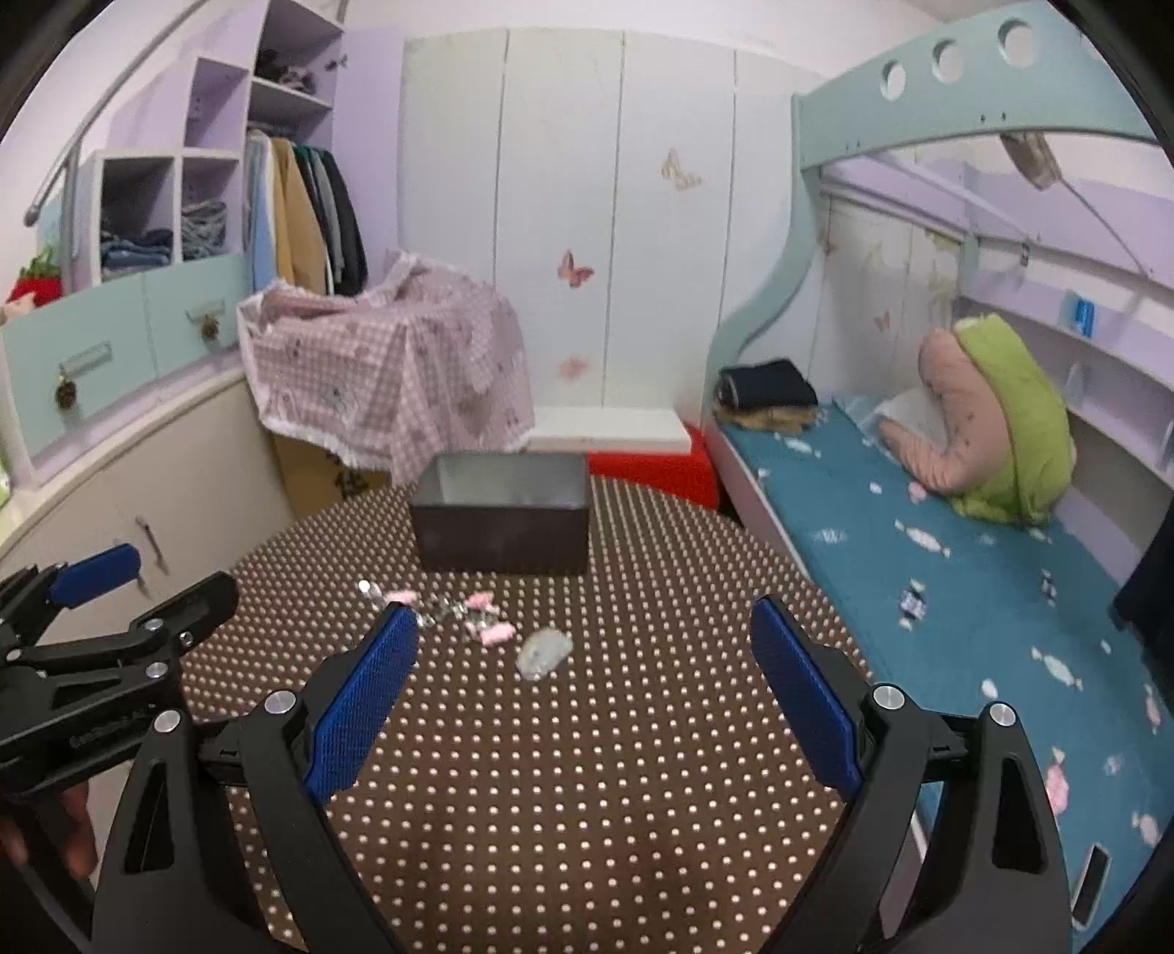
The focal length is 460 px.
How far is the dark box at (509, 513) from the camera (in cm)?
36.2
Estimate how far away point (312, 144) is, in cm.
105.3
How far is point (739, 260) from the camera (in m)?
1.394
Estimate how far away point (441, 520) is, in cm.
34.4
